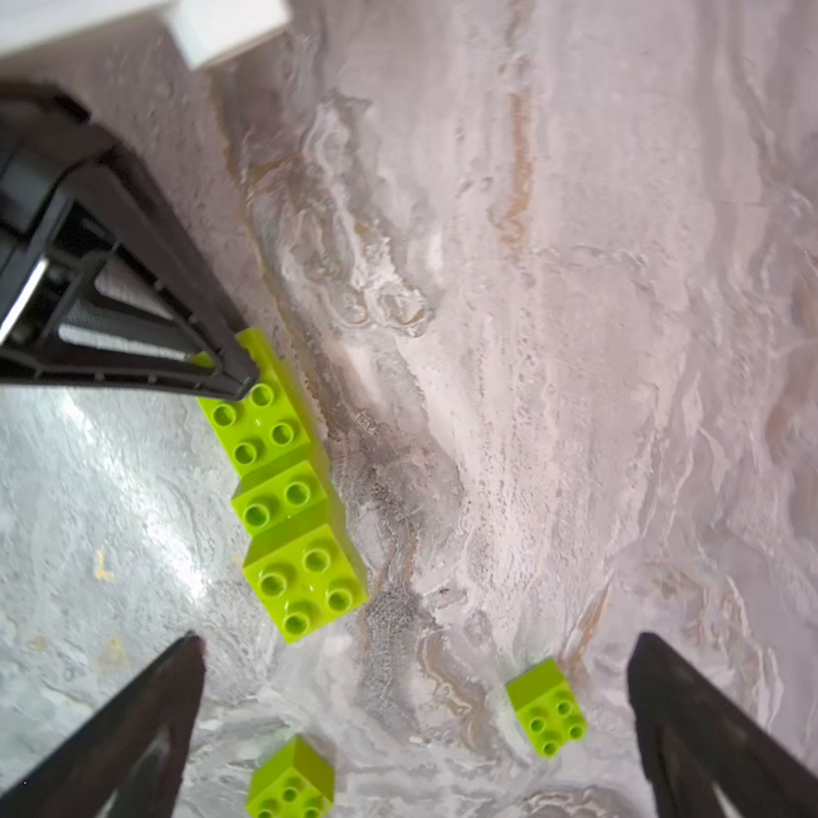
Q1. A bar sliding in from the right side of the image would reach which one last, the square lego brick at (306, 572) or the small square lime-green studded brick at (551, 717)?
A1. the square lego brick

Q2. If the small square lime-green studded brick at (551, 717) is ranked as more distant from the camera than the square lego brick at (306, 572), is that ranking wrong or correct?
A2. correct

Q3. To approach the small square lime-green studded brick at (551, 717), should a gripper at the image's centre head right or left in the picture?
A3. right

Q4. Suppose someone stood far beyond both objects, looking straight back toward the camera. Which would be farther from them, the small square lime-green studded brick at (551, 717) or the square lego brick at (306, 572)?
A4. the square lego brick

